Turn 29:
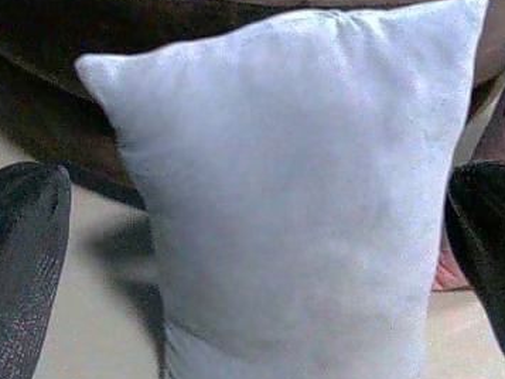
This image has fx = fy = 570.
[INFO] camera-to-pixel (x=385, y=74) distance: 38.3 cm
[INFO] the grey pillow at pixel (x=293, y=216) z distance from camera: 38.8 cm
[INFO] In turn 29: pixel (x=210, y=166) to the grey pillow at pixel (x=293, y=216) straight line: 6.5 cm
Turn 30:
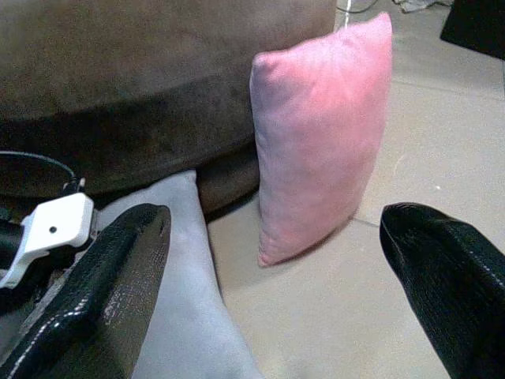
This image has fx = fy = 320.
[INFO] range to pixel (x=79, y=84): 36.2 cm
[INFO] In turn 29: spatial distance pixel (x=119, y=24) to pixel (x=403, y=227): 26.3 cm
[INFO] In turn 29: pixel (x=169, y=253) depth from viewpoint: 42.9 cm
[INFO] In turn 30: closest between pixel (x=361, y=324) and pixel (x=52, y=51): Pixel (x=52, y=51)
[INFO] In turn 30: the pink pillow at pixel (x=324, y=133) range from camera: 41.7 cm
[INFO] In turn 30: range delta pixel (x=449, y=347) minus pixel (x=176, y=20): -32.5 cm
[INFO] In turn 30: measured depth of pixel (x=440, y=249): 7.2 cm
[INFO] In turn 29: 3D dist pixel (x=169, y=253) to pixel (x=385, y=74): 19.9 cm
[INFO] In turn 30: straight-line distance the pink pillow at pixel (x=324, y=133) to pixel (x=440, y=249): 35.9 cm
